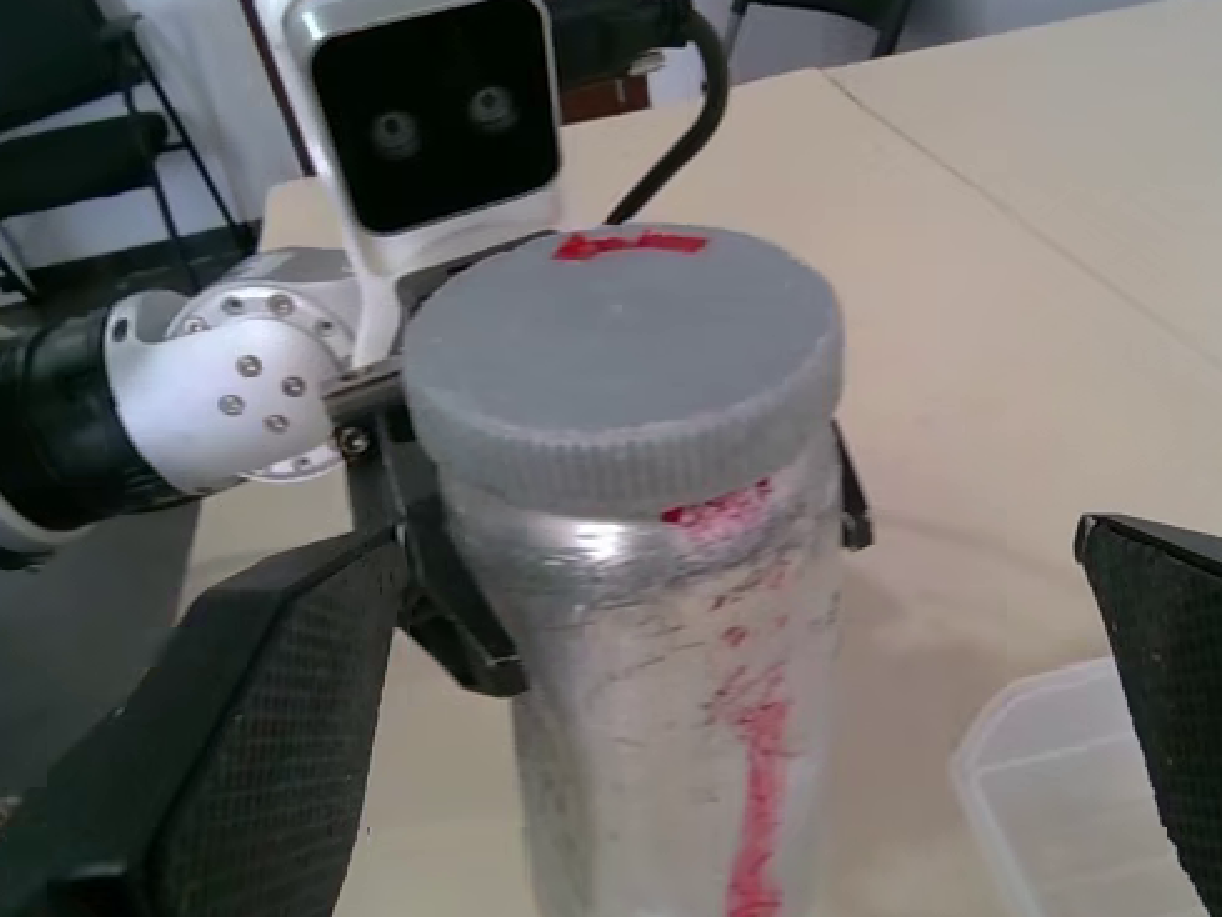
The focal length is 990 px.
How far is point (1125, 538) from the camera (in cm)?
9.5
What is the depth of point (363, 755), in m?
0.086
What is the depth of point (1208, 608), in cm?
8.0
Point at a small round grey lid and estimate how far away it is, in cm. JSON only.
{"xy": [628, 368], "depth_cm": 10.1}
